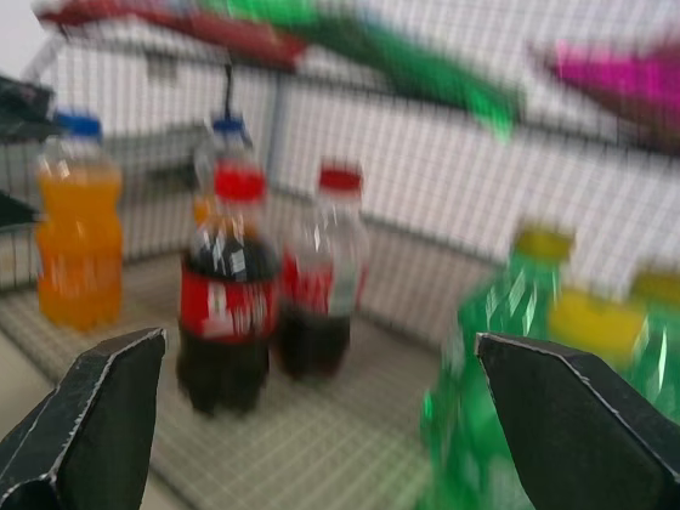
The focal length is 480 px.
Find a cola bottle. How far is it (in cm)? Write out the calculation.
Location: (231, 266)
Edge pixels: (181, 286), (278, 290)
Size in pixels = √((278 - 181)² + (290 - 286)²) = 97 px
Real size ≈ 5.6 cm
Depth = focal length · real size / size in pixels = 480 · 5.6 / 97 = 27.7 cm
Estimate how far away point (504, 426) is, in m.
0.094
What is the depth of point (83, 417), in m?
0.064
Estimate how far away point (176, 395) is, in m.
0.331
